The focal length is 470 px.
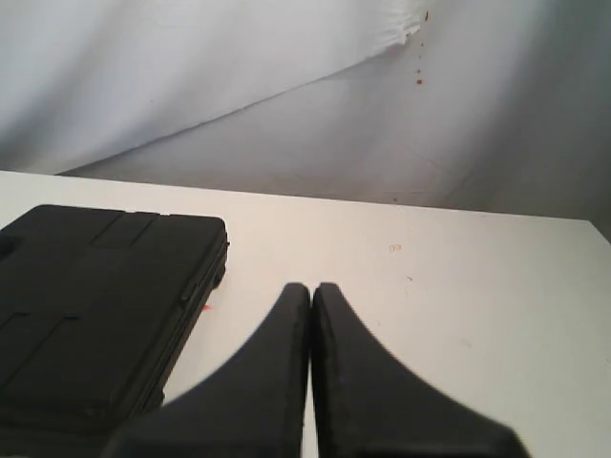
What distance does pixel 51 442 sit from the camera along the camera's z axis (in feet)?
0.84

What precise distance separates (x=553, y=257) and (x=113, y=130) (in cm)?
87.1

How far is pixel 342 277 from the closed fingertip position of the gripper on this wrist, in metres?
0.40

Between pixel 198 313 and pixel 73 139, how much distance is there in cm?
77.5

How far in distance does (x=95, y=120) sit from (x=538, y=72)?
886 mm

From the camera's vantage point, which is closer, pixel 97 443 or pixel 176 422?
pixel 176 422

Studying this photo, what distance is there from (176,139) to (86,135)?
0.653ft

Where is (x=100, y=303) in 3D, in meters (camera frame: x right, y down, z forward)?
(-0.147, 0.068, 0.343)

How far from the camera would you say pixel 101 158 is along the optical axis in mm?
1056

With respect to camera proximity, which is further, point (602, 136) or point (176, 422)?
point (602, 136)

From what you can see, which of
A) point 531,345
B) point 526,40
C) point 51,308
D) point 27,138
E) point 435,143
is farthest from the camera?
point 27,138

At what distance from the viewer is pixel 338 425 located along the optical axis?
59 millimetres

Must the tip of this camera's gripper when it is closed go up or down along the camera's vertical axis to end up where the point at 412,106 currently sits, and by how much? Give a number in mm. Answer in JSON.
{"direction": "up", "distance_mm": 234}

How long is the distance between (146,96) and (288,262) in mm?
611

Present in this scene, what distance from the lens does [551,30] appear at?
2.723ft

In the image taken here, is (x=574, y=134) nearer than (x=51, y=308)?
No

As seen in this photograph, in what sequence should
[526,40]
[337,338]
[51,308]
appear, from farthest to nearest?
[526,40]
[51,308]
[337,338]

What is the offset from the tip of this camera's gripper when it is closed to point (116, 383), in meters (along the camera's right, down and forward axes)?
(-0.110, 0.067, 0.155)

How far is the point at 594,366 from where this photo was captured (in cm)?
40.9

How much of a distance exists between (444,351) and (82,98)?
89.6cm

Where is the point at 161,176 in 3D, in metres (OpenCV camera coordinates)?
(-0.321, -0.073, 1.064)

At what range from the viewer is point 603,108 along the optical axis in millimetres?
875

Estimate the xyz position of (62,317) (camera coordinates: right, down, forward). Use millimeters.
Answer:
(-166, 74, 326)

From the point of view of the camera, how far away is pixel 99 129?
1.02 m

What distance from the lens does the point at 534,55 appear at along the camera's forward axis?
851 mm

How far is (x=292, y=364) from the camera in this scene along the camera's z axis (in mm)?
78

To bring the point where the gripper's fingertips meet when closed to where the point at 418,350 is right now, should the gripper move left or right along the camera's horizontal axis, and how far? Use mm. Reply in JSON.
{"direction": "right", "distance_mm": 99}
